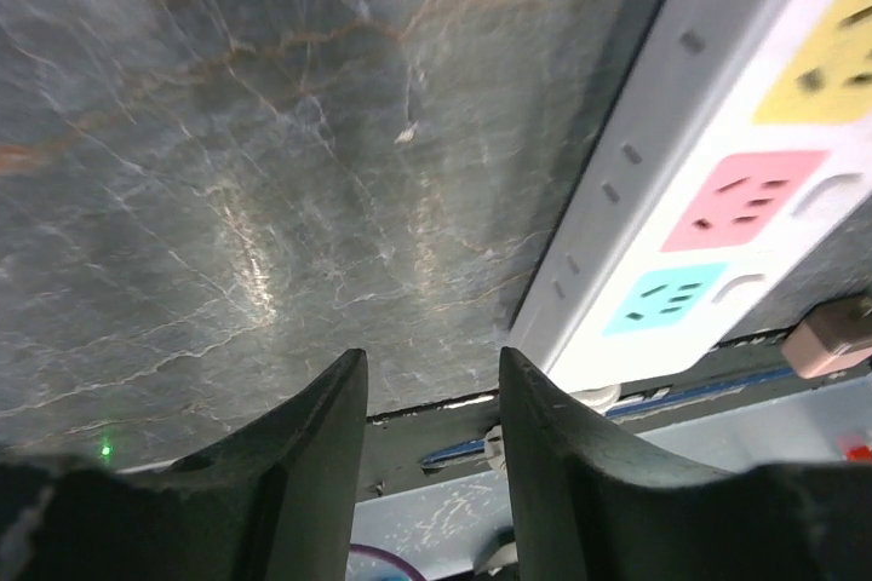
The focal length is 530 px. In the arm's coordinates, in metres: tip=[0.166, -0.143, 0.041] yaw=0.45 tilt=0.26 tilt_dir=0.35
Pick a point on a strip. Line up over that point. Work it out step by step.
Strip: at (667, 242)
Where the gripper would land: (403, 266)
Offset right in the image ≈ 0.068 m
Offset up in the image ≈ 0.025 m
Image right, in the arm's axes = (cos(yaw), sin(yaw)) = (cos(0.45), sin(0.45)) = (0.900, 0.435)
Image up, in the arm's axes = (-sin(yaw), cos(yaw)) = (-0.435, 0.900)
Move = offset right × image right + offset up × image up = 0.068 × (0.900, 0.435) + 0.025 × (-0.435, 0.900) = (0.050, 0.052) m
Goal = tip + move = (0.166, -0.143) + (0.050, 0.052) = (0.216, -0.091) m
Distance to move = √(0.050² + 0.052²) = 0.072 m
Lined up before moving (within 0.02 m)? 0.072 ≥ 0.02, so no
